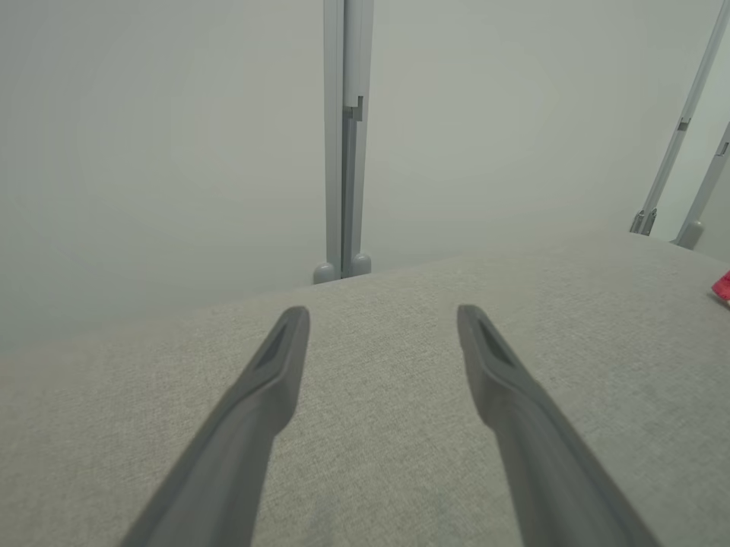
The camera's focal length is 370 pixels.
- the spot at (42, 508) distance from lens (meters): 0.155
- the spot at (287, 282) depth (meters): 0.640
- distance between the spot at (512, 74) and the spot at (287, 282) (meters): 0.550
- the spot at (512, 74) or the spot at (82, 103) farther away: spot at (512, 74)
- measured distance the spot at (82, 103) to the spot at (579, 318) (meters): 0.550
